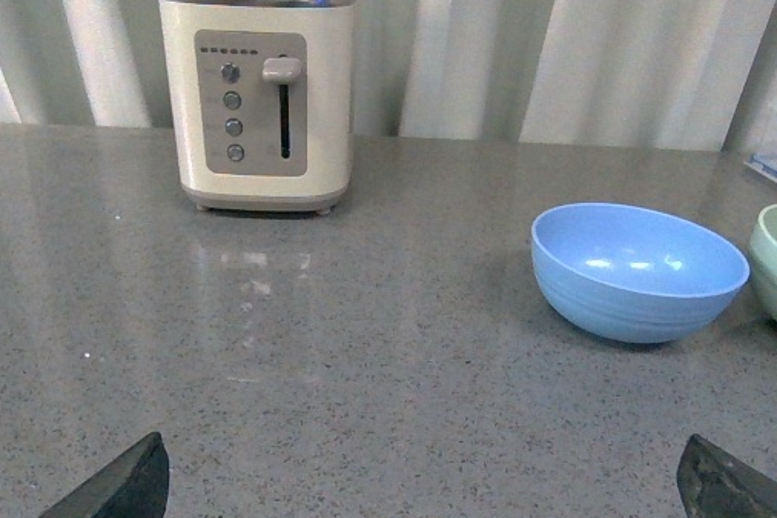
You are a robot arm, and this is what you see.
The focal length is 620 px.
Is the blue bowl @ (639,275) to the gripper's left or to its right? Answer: Right.
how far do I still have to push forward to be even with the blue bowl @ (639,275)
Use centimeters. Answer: About 32.1 cm.
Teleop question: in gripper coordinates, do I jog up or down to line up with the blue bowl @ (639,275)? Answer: Down.
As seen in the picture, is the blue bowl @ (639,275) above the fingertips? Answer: Yes.
